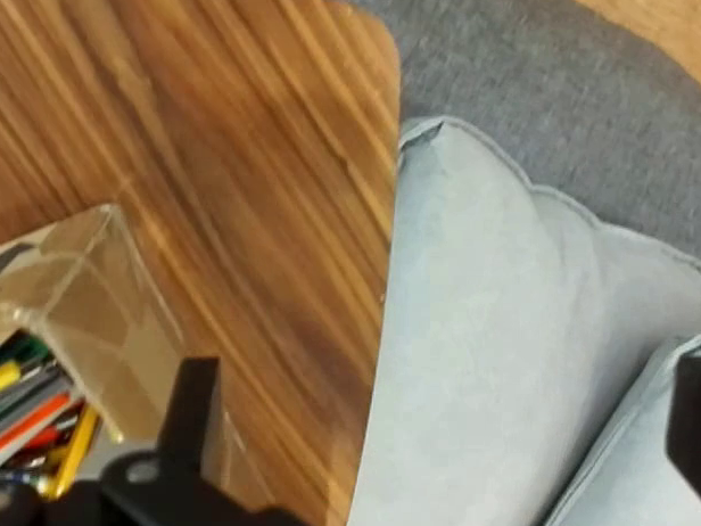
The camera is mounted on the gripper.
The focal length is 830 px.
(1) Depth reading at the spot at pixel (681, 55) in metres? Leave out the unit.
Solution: 1.374
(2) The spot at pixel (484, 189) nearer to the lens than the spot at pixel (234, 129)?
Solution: no
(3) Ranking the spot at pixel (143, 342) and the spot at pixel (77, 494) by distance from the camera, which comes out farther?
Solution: spot at pixel (143, 342)
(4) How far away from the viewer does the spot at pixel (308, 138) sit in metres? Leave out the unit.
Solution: 0.302
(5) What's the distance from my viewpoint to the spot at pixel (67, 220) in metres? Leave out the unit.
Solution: 0.293
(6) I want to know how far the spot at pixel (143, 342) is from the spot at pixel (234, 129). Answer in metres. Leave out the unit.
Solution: 0.084
